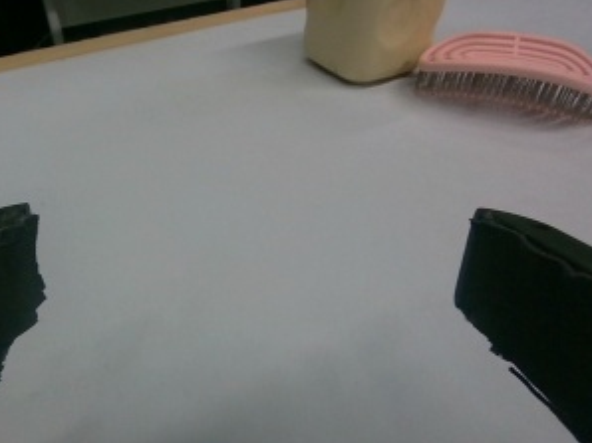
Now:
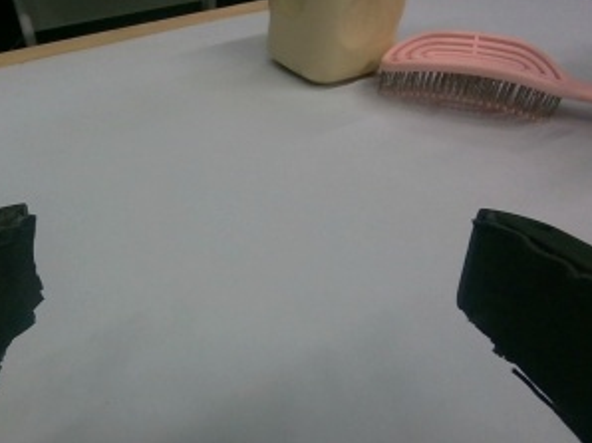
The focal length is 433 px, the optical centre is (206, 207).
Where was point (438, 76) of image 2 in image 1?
[476, 76]
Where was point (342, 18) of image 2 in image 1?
[381, 19]
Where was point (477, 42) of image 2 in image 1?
[518, 43]
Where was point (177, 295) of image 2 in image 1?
[224, 284]
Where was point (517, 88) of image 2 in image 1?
[559, 89]
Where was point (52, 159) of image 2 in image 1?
[97, 153]
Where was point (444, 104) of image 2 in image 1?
[481, 105]
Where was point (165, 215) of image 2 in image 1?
[209, 208]
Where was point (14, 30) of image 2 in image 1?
[42, 27]
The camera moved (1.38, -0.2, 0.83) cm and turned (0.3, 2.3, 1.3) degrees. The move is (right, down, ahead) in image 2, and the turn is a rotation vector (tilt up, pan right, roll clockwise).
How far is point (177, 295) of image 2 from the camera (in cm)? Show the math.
Same point in image 1: (224, 284)
Lens distortion: small
Corrected for the turn = (224, 284) rotated by (-0.3, -2.3, -1.3) degrees = (208, 286)
Shift in x = 208 - 177 = 31 px
Pixels from centre = 208 - 206 = 2 px
Depth = (focal length * move right - pixels from centre * move ahead) / shift = (433 * 1.38 - 2 * 0.83) / 31 = (597.54 - 1.66) / 31 = 595.88 / 31 = 19.2 cm
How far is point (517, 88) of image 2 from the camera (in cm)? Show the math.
Same point in image 1: (559, 89)
Lens distortion: small
Corrected for the turn = (559, 89) rotated by (-0.3, -2.3, -1.3) degrees = (528, 87)
Shift in x = 528 - 517 = 11 px
Pixels from centre = 528 - 206 = 322 px
Depth = (focal length * move right - pixels from centre * move ahead) / shift = (433 * 1.38 - 322 * 0.83) / 11 = (597.54 - 267.26) / 11 = 330.28 / 11 = 30.0 cm
